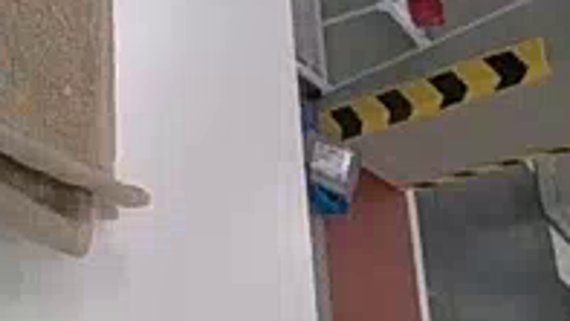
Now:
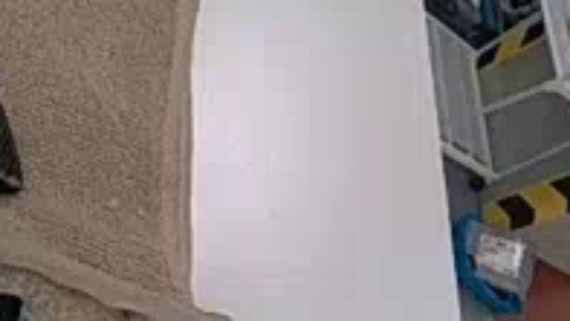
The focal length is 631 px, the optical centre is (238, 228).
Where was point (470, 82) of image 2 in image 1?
out of view
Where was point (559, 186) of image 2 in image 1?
[384, 100]
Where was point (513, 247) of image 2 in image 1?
[343, 154]
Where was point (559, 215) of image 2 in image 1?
[382, 127]
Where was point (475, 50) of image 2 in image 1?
out of view
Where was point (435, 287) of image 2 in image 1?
[289, 143]
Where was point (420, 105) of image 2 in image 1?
out of view
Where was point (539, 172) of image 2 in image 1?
[367, 85]
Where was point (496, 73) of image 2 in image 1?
out of view
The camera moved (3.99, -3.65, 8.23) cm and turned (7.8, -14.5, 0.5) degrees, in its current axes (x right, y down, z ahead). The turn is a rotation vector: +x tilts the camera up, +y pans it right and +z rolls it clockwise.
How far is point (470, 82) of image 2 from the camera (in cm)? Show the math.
In image 1: out of view, so can't triangulate
Depth ≈ 225.2 cm
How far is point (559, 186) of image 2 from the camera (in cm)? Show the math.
In image 1: (384, 100)
Lens distortion: small
Corrected for the turn = (384, 100) rotated by (-7.8, 14.5, -0.5) degrees = (561, 178)
Shift in y = 178 - 186 = -8 px, too small to triangulate
Depth ≈ 198.4 cm
